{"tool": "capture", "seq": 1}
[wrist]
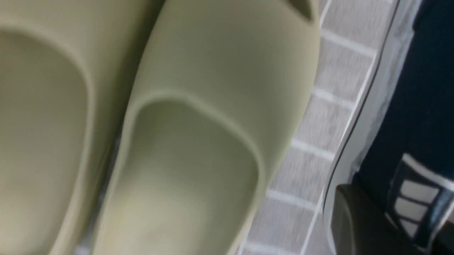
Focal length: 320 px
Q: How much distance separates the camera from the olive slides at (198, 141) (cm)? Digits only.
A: 21.8
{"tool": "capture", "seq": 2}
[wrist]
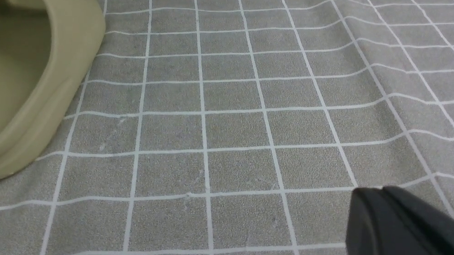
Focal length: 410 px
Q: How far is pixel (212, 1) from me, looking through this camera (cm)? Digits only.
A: 44.6
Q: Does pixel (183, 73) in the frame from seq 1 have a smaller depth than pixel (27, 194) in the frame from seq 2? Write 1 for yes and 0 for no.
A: 1
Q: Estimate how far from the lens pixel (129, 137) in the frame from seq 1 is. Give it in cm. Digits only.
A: 17.4
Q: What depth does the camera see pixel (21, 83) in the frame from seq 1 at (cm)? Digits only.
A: 21.4
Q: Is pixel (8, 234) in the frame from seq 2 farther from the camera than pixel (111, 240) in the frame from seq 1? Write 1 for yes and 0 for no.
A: 1
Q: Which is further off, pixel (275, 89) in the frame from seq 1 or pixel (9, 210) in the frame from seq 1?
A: pixel (9, 210) in the frame from seq 1
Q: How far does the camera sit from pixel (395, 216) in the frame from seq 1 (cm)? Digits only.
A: 9.7
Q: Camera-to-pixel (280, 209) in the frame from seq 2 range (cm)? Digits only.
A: 25.5
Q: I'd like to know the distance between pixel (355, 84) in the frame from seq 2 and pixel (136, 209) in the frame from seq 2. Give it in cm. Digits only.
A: 20.5
